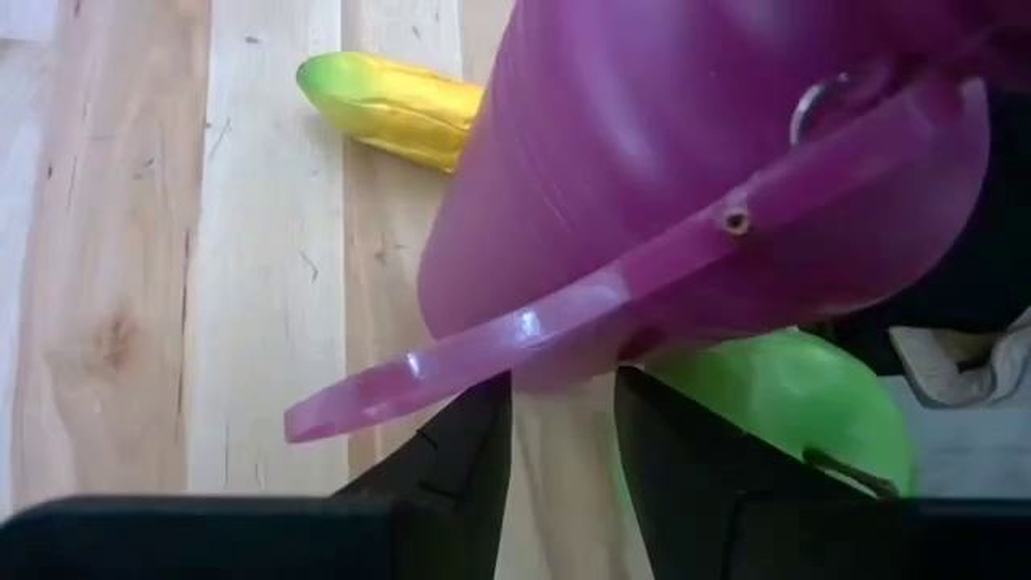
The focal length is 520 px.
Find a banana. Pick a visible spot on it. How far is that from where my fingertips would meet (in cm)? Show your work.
Where the fingertips would meet: pixel (568, 385), depth ≈ 11.0 cm
Banana: pixel (389, 102), depth ≈ 16.9 cm
Ahead = object depth - fingertip depth = 16.9 - 11.0 = 5.9 cm
Right of the fingertips ≈ -5.3 cm
Down from the fingertips ≈ -8.1 cm
Total distance = sqrt(ahead^2 + right^2 + down^2) = sqrt(5.9^2 + (-5.3)^2 + (-8.1)^2) = 11.3 cm
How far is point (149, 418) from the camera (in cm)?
14.7
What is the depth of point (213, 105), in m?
0.174
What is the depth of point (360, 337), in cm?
17.0
